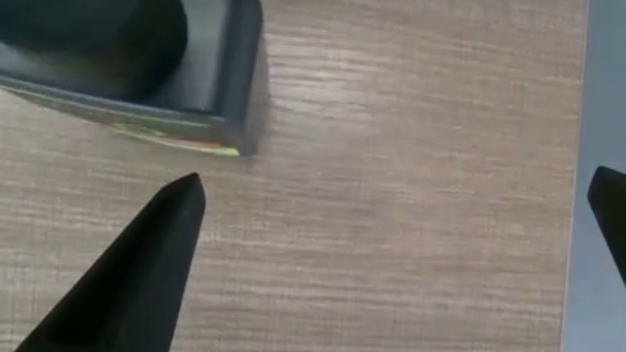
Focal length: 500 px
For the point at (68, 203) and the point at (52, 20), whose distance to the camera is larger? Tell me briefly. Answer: The point at (68, 203) is the farther one.
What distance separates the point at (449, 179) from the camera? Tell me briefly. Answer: Maybe 22.8cm.
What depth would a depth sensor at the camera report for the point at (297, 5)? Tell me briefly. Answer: 22.4cm or so.
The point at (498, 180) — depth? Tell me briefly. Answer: It's roughly 23.1cm from the lens.
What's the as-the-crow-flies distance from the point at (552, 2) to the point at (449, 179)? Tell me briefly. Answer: They're about 10.2cm apart.
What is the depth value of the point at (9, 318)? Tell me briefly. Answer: Close to 20.7cm.
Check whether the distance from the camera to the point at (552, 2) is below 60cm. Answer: yep
